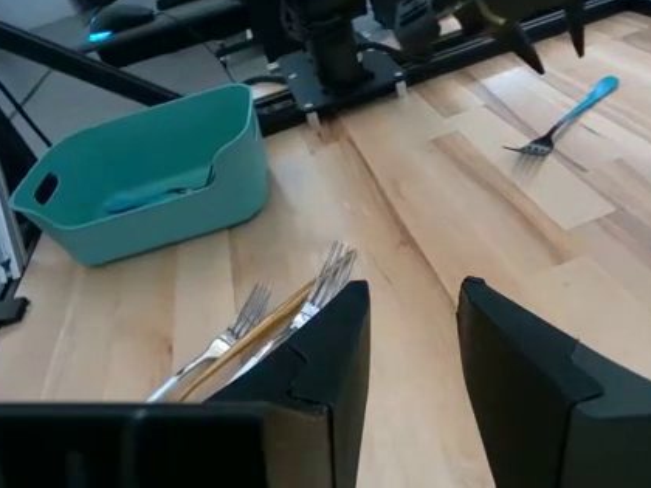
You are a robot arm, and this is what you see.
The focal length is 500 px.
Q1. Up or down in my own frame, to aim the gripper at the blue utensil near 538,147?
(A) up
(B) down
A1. (B)

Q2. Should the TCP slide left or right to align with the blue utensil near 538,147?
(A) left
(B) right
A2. (B)

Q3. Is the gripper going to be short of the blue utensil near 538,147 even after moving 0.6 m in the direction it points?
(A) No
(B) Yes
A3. (A)

